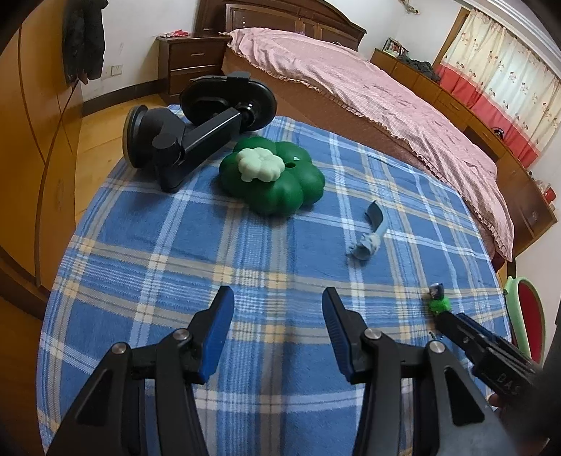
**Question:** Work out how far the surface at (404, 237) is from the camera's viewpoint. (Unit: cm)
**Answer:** Around 21.8 cm.

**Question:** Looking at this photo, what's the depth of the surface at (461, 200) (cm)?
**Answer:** Around 34.2 cm.

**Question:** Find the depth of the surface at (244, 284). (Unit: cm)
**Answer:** Around 14.6 cm.

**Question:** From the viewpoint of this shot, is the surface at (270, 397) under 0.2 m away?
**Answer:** Yes.

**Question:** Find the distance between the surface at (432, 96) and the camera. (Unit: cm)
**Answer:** Around 202.4 cm.

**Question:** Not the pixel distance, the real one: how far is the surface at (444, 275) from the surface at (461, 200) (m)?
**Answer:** Around 0.254 m.

